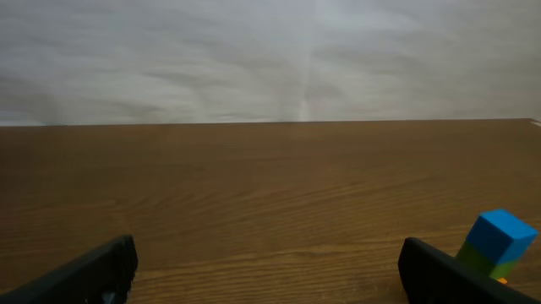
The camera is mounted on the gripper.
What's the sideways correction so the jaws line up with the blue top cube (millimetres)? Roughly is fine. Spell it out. right: one hundred eighty millimetres
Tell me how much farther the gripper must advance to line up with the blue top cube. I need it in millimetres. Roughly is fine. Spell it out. one hundred three millimetres
